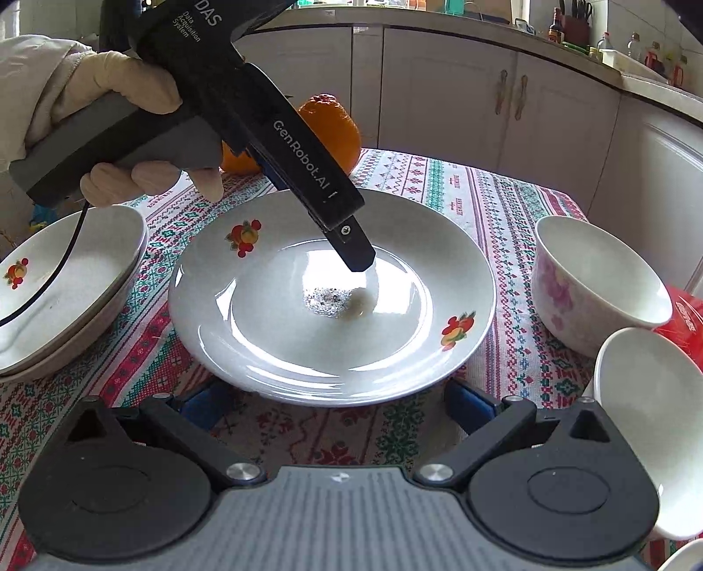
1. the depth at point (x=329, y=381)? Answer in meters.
The camera is 0.151m from point (x=329, y=381).
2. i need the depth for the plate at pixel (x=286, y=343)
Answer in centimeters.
The plate at pixel (x=286, y=343) sits about 17.3cm away.
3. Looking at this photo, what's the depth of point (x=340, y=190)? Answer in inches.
Roughly 5.1in.
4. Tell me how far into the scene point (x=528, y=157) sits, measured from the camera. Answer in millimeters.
812mm, roughly.
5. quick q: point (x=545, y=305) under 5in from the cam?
No
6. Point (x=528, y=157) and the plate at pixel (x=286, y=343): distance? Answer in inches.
Estimated: 39.2in.
